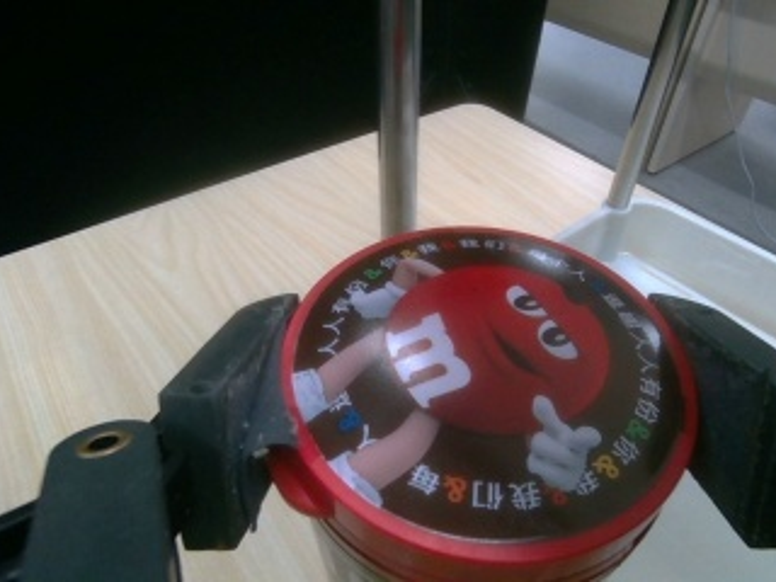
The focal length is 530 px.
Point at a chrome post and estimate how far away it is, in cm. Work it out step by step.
Location: (398, 115)
Edge pixels: (379, 118), (418, 118)
Size in pixels = 418 - 379 = 39 px
Physical size ≈ 1.1 cm
Distance from the camera = focal length * physical size / size in pixels = 530 * 1.1 / 39 = 14.9 cm
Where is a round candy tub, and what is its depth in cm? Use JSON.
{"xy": [488, 389], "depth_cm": 7.8}
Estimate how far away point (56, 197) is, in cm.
73.7
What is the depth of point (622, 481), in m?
0.070
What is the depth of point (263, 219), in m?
0.403
